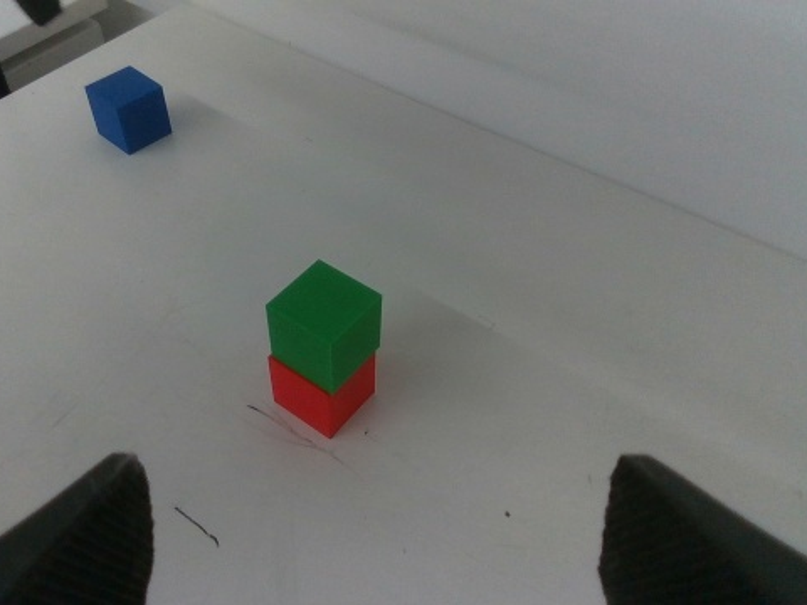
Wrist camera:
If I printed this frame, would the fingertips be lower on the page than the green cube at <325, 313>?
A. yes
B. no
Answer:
A
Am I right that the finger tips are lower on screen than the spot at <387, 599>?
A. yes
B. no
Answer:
B
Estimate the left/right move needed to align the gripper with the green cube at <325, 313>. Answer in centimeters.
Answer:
1.7 cm left
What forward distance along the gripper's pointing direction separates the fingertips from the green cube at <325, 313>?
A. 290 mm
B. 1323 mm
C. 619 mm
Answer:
A
